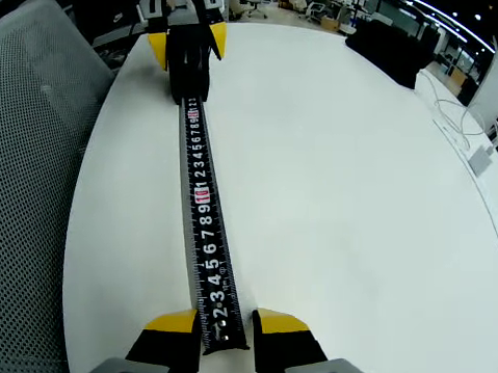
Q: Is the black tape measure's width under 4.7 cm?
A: Yes.
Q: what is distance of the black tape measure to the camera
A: About 13.5 cm from the camera.
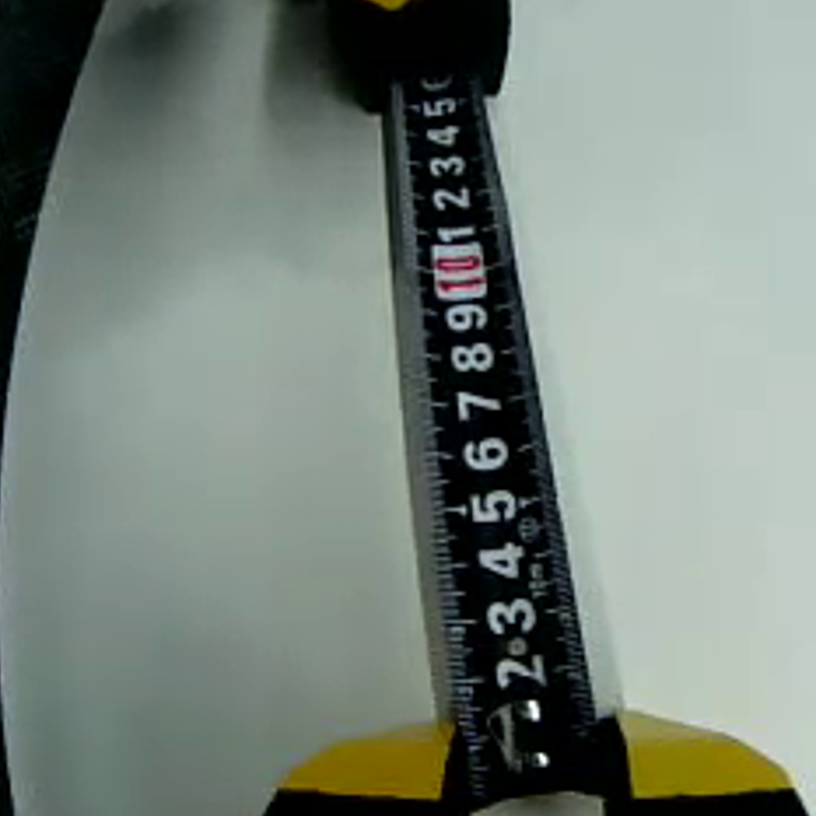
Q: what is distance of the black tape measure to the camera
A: About 12.6 cm from the camera.
